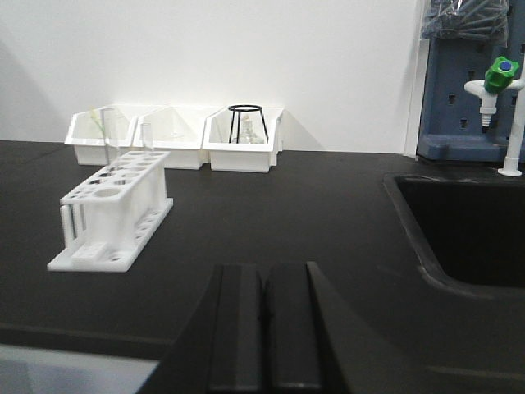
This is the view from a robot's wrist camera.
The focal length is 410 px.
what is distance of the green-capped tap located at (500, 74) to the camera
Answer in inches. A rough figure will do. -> I'd estimate 25 inches.
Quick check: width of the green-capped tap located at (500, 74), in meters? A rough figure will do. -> Something like 0.04 meters.
